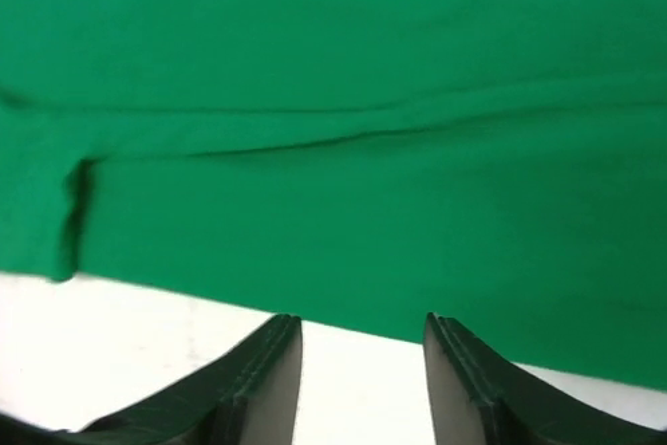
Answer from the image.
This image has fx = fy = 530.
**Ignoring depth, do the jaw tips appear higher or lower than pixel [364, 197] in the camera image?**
Lower.

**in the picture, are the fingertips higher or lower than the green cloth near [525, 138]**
Lower.

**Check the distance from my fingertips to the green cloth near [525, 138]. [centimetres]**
Roughly 12.6 cm.

